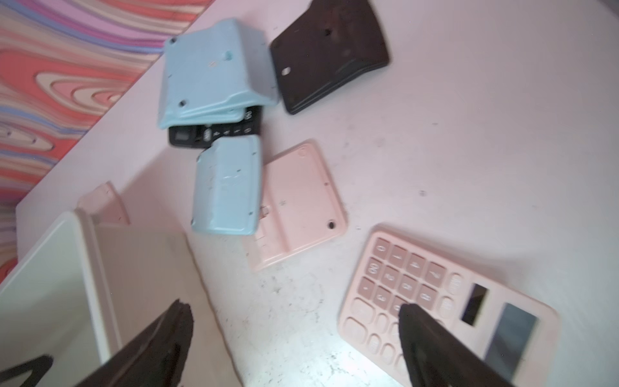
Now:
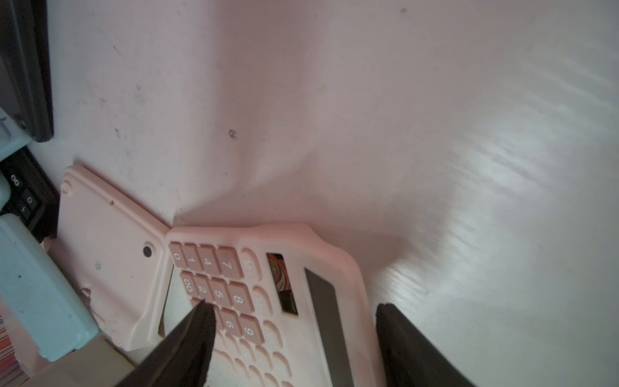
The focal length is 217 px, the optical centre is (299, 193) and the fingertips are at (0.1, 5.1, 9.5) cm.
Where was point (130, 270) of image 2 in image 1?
[306, 223]
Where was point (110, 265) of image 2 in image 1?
[292, 209]
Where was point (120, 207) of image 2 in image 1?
[329, 190]
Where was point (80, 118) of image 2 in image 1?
[328, 123]
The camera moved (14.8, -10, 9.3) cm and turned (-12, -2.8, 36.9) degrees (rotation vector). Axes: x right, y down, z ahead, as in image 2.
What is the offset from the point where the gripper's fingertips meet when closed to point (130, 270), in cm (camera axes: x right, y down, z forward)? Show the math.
In image 1: (306, 223)
Lens distortion: small
With the camera's turn undone = (306, 223) rotated by (12, 2.8, -36.9) degrees = (318, 167)
Parallax in x = 318 - 130 = 188 px
Pixels from centre = 318 - 299 = 19 px
Depth = (focal length * move right - pixels from centre * move ahead) / parallax = (217 * 14.8 - 19 * 9.3) / 188 = (3211.6 - 176.7) / 188 = 3034.9 / 188 = 16.1 cm
Right of the camera: about -12.5 cm
Down from the camera: about 5.4 cm
Offset = (right, down, depth) - fingertips = (-12.5, 5.4, 16.1) - (0.1, 5.1, 9.5) = (-12.6, 0.3, 6.6) cm
If I closed now, would that point be between the fingertips? no
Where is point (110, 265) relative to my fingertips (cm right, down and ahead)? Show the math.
In image 1: (292, 209)
Lens distortion: small
With the camera's turn undone = (292, 209) rotated by (12, 2.8, -36.9) degrees = (299, 164)
Parallax in x = 299 - 110 = 189 px
Pixels from centre = 299 - 299 = 0 px
Depth = (focal length * move right - pixels from centre * move ahead) / parallax = (217 * 14.8 - 0 * 9.3) / 189 = (3211.6 - 0) / 189 = 3211.6 / 189 = 17.0 cm
Right of the camera: about -14.8 cm
Down from the camera: about 5.3 cm
Offset = (right, down, depth) - fingertips = (-14.8, 5.3, 17.0) - (0.1, 5.1, 9.5) = (-14.9, 0.2, 7.5) cm
If I closed now, would that point be between the fingertips? no
